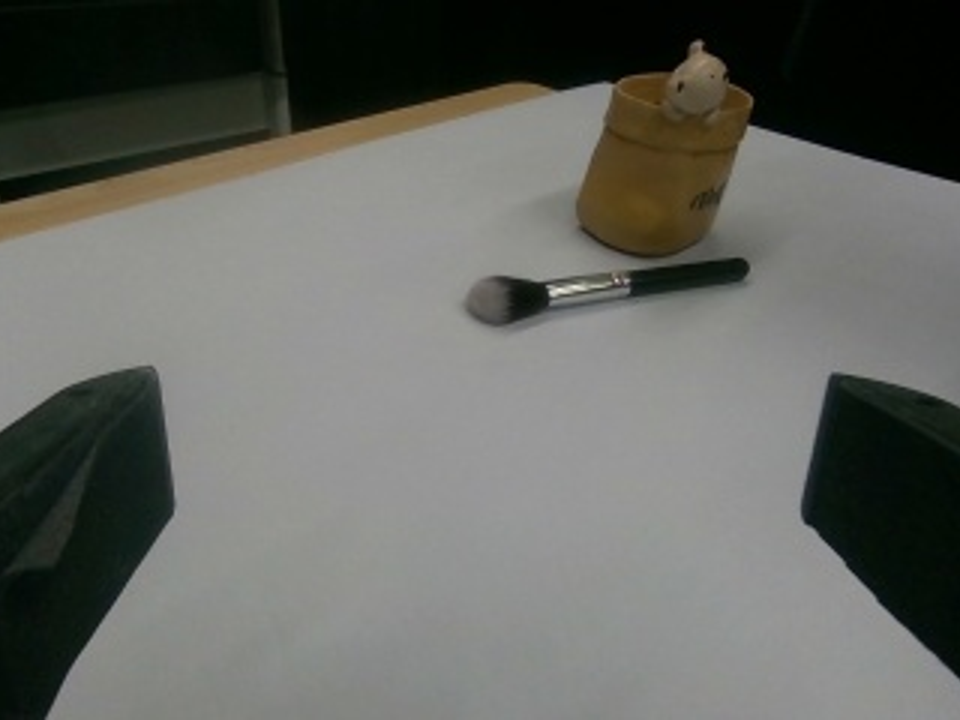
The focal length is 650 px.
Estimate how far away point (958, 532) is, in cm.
6.8
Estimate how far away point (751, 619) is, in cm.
19.0
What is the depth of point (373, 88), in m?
1.80
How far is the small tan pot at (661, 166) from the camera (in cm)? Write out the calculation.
Physical size ≈ 7.0 cm
Edge pixels: (599, 142), (724, 184)
Size in the image = √((724 − 599)² + (184 − 142)²) = 132 px
Depth = focal length × physical size / size in the image = 650 × 7.0 / 132 = 34.5 cm
